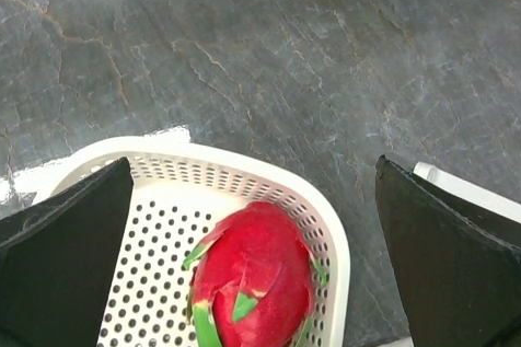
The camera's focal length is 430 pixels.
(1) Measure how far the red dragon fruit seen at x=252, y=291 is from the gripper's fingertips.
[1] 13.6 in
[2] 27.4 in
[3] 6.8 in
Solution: 3
